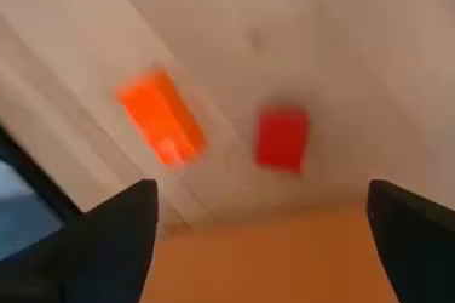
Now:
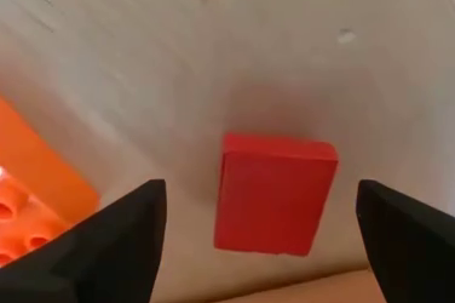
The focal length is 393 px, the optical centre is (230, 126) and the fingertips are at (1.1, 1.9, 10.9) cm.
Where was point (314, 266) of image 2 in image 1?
[313, 197]
